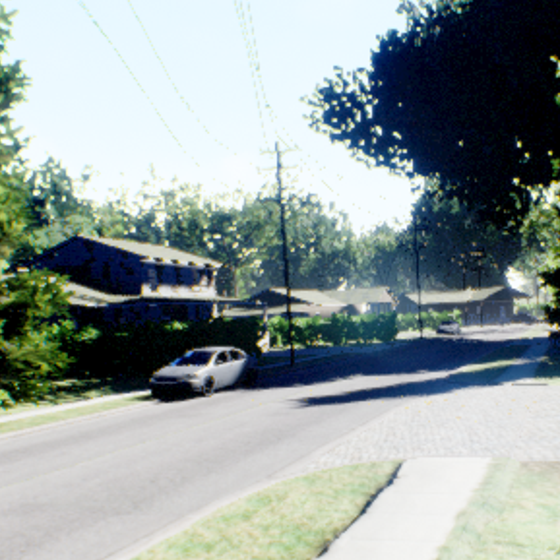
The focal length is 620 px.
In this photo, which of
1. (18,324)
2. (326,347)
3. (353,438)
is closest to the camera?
(353,438)

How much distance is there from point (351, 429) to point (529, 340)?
35.3m

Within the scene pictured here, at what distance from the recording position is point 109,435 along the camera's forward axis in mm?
15581

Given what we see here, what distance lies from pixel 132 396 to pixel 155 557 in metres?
17.6

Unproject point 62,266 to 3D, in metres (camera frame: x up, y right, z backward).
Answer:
(0.53, -16.51, -55.03)

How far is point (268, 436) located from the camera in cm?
1319

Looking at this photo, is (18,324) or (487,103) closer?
(18,324)

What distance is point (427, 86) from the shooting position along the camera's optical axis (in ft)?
155

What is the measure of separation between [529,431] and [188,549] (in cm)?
750

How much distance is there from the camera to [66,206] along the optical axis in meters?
85.9

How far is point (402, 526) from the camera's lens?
6.45 m

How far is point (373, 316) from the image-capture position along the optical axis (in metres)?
60.3

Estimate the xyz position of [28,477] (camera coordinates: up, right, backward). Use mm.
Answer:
(-3503, -4201, -11508)

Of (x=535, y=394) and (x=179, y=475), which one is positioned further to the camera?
(x=535, y=394)

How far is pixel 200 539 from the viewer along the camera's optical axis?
22.4 ft

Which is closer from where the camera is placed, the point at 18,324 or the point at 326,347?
the point at 18,324

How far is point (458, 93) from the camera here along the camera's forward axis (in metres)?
45.8

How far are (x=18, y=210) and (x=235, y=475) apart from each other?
51.8 ft

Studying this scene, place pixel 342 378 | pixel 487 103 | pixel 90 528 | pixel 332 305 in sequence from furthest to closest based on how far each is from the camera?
pixel 332 305 → pixel 487 103 → pixel 342 378 → pixel 90 528

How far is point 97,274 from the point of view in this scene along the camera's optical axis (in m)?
53.6

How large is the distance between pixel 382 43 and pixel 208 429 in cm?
4223

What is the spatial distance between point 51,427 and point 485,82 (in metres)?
39.7

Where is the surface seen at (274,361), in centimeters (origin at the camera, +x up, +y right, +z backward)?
(-544, -10, -4062)
